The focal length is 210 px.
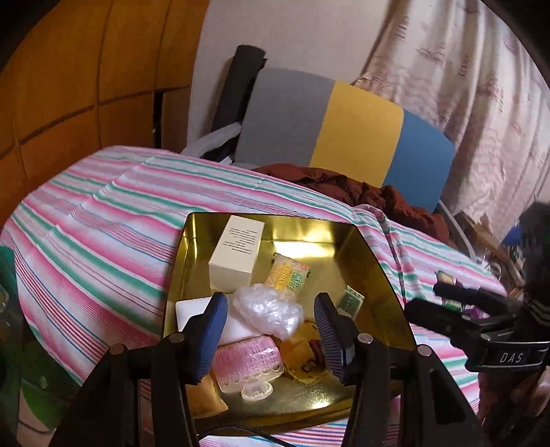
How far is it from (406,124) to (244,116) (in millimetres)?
817

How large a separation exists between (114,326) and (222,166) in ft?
1.483

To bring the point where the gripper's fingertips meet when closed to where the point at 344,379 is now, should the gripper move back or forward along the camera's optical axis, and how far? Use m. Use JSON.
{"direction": "back", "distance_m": 0.066}

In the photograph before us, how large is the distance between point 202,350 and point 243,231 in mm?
211

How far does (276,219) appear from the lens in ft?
1.064

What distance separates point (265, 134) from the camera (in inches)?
36.59

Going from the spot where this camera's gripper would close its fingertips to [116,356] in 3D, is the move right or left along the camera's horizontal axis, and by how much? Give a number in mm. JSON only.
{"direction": "left", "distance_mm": 61}

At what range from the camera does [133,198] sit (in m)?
0.365

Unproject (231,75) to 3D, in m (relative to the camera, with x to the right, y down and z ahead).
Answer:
(-0.206, -0.890, 0.871)

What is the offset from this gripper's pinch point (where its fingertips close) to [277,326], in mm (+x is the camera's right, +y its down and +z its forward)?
(8, 47, 58)

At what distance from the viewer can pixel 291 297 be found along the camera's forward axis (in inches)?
9.37

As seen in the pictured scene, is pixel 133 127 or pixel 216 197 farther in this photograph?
pixel 133 127

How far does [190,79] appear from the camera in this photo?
39.42 inches

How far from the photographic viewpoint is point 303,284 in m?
0.299

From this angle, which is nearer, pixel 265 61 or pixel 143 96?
pixel 143 96

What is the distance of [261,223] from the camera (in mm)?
297

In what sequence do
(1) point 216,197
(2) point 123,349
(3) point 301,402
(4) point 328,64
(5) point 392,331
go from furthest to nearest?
1. (4) point 328,64
2. (1) point 216,197
3. (5) point 392,331
4. (3) point 301,402
5. (2) point 123,349

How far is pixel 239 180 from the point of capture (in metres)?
0.480

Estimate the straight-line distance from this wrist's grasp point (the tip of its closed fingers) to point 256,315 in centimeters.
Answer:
6.9

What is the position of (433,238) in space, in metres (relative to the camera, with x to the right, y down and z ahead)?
(0.496, -0.005, 0.503)

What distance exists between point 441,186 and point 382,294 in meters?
1.025

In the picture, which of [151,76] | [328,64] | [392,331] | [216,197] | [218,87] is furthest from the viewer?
[218,87]

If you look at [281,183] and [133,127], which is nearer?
[281,183]

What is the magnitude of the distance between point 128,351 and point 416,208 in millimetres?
1054

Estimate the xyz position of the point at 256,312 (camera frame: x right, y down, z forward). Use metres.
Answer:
(-0.013, 0.067, 0.189)

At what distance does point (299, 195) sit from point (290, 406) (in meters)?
0.418

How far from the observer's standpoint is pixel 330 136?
0.866 m
